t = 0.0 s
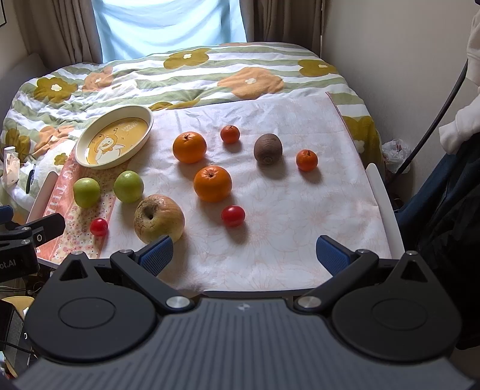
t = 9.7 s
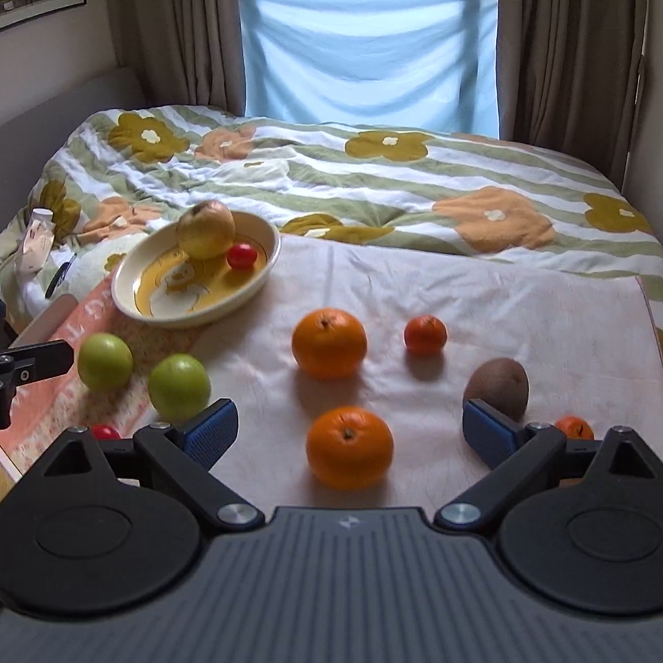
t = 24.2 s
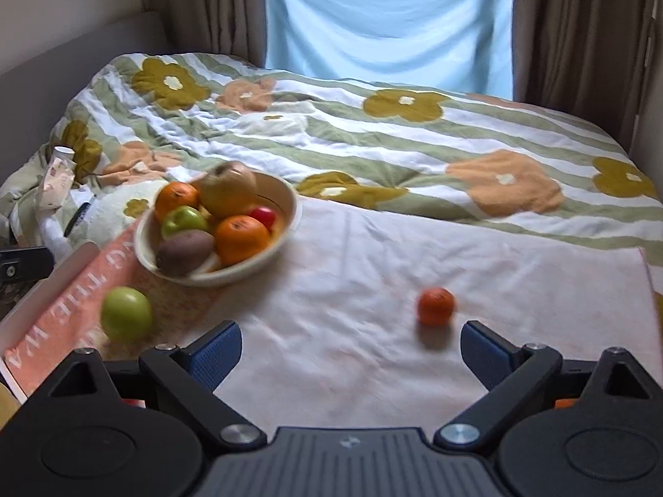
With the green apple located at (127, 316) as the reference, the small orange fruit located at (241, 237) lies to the right in the picture.
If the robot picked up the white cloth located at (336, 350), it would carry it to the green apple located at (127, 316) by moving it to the left in the frame.
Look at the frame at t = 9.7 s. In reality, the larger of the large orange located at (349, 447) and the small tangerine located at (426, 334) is the large orange.
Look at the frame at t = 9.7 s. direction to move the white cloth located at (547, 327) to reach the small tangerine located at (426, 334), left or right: left
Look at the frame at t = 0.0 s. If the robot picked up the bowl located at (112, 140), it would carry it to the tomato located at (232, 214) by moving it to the right in the frame.
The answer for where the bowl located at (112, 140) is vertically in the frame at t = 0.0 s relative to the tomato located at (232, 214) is up.
